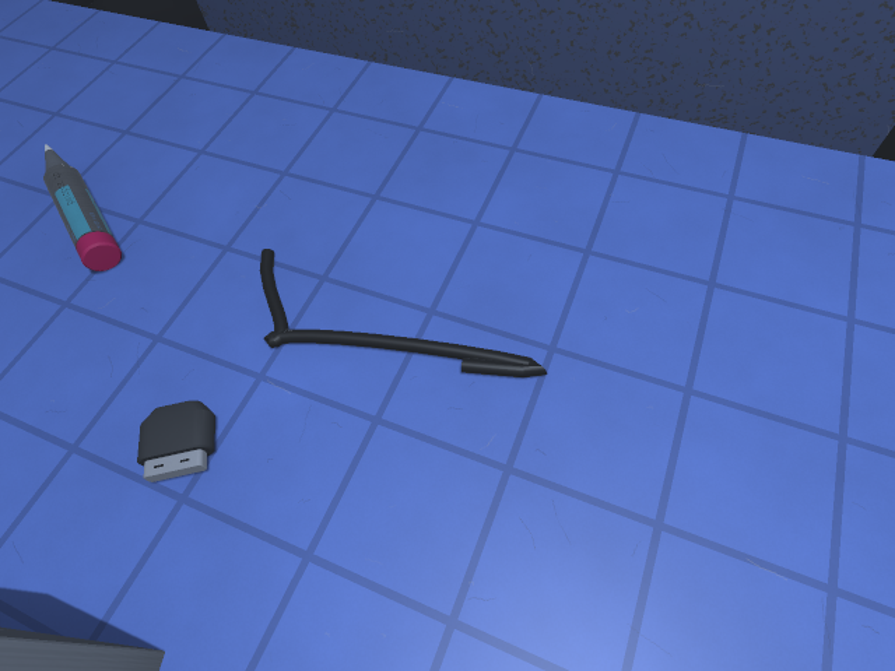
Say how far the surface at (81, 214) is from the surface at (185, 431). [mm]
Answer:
140 millimeters
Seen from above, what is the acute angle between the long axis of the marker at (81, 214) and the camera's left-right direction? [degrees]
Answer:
54°
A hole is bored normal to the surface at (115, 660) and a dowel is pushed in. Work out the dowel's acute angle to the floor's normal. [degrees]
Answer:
90°
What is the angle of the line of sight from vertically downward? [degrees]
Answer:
32°
